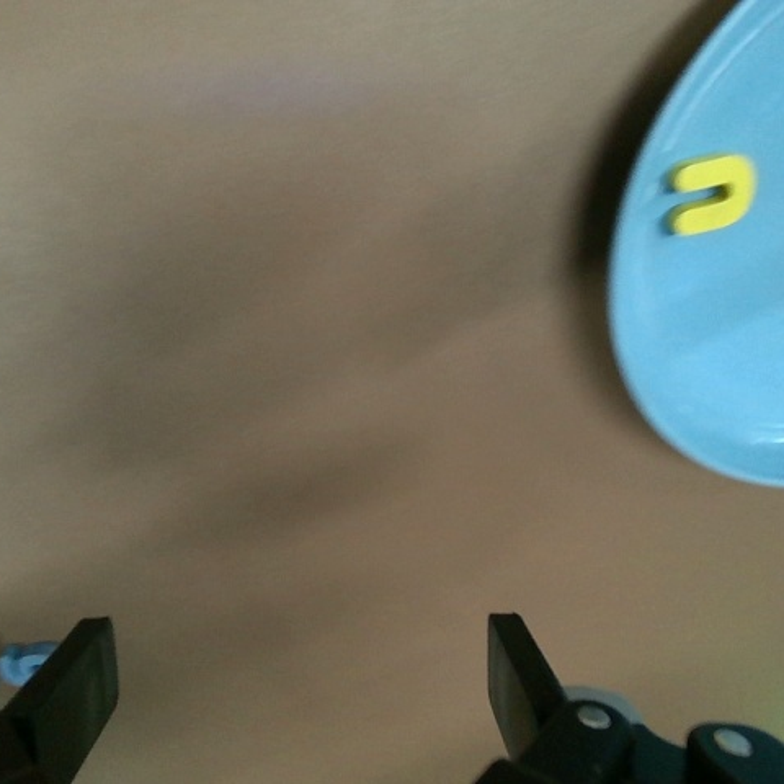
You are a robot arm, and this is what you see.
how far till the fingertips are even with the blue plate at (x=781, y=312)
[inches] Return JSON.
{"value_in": 3.0}
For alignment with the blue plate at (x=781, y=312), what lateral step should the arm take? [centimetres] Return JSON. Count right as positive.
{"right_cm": 17.3}
